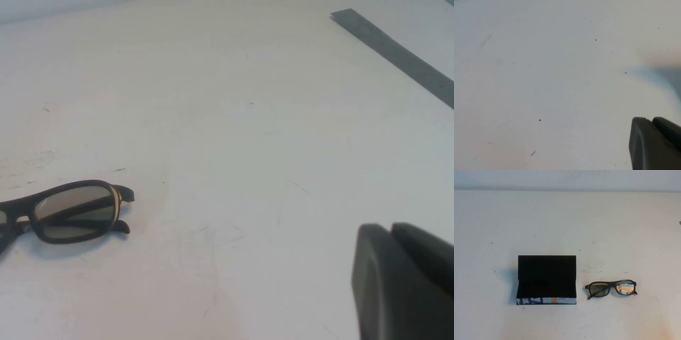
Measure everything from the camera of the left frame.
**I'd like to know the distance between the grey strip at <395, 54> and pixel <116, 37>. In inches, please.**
13.7 inches

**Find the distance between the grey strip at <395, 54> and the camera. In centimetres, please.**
47.1 centimetres

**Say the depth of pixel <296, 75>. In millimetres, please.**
458 millimetres

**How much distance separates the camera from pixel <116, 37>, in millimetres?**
576 millimetres

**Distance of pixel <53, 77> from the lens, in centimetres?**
50.9 centimetres

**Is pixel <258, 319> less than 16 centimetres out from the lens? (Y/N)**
N

